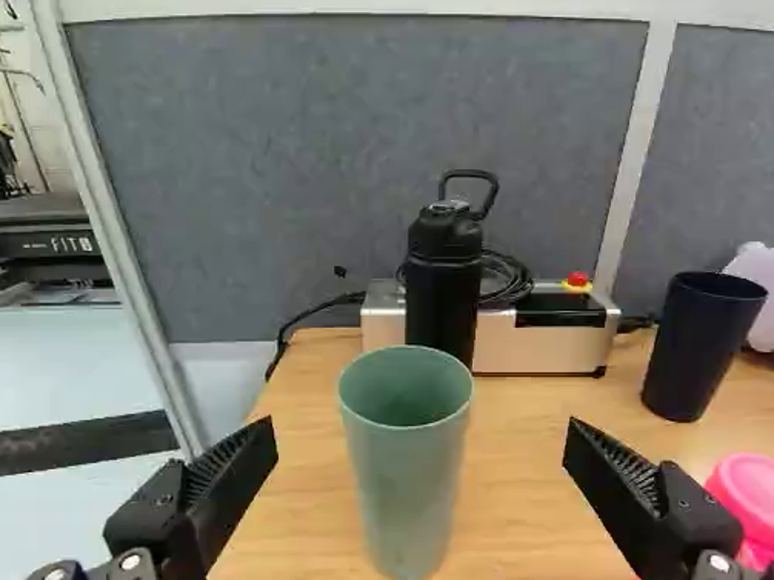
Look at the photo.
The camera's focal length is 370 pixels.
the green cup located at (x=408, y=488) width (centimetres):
7.1
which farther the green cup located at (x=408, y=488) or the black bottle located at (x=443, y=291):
black bottle
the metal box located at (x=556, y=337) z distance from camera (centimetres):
49.5
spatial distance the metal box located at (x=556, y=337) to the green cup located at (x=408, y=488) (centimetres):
34.4
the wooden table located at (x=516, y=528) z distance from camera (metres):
0.325
